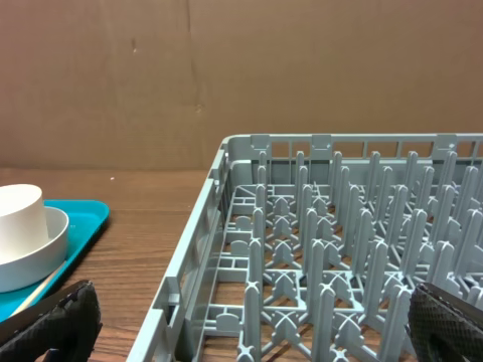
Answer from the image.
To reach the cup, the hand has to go left.
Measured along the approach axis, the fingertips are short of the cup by 21.0 centimeters.
